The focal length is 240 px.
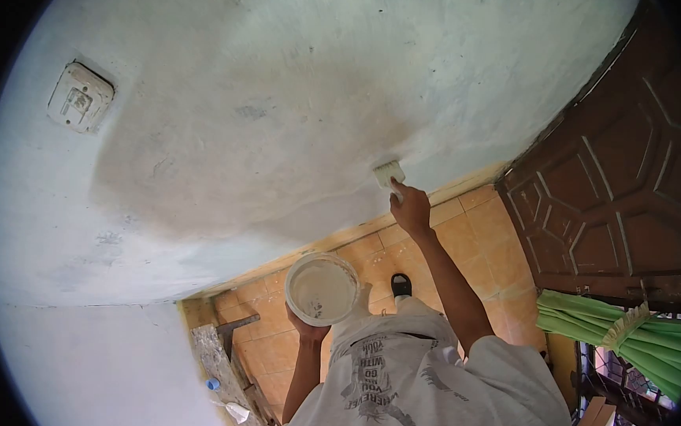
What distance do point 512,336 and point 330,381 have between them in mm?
1455

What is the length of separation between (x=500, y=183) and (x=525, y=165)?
1.231ft

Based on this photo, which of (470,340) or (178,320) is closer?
(470,340)

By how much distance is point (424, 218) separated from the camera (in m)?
0.50

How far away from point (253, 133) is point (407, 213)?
33.8 cm

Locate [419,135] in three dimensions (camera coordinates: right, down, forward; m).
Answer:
(0.182, -0.183, 0.525)

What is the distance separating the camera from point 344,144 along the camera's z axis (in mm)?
468

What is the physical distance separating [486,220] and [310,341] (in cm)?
133.7

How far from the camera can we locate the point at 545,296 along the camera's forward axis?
99.2cm

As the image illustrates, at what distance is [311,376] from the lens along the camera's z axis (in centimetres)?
46.2

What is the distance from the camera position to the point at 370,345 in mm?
426

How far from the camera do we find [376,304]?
146.5cm

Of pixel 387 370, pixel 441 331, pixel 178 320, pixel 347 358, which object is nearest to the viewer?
pixel 387 370

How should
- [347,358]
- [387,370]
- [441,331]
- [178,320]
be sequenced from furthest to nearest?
1. [178,320]
2. [441,331]
3. [347,358]
4. [387,370]

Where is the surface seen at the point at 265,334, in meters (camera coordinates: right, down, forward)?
(-0.575, 0.901, 1.593)

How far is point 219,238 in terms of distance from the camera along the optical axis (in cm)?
66.7

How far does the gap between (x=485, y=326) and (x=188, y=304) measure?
1867mm

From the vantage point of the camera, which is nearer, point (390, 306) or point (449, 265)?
point (449, 265)

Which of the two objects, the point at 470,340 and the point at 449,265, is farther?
the point at 449,265

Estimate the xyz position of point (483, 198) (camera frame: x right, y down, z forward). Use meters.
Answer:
(0.950, -0.105, 1.416)

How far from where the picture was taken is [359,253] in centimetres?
153.6

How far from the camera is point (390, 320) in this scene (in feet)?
1.87

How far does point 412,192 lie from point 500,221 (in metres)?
1.20
